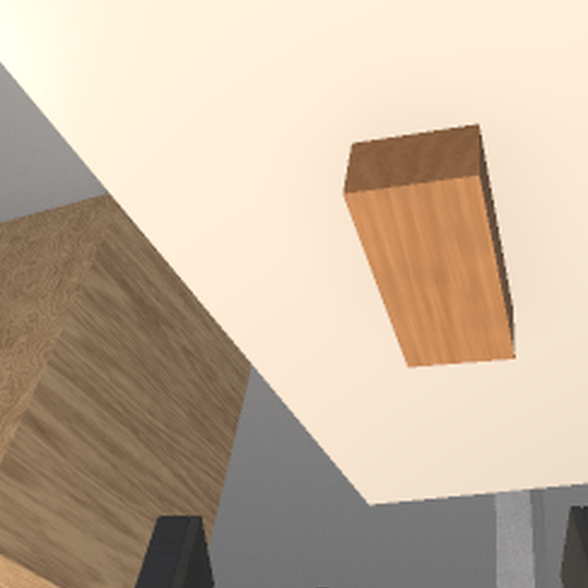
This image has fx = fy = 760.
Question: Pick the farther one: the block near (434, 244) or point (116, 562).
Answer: It would be point (116, 562).

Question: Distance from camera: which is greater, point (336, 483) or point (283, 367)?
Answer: Probably point (336, 483).

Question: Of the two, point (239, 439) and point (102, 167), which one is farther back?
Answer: Point (239, 439), by depth.

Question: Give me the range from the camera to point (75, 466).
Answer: The depth is 1.328 meters.

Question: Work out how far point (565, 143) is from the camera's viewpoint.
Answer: Roughly 0.247 meters.

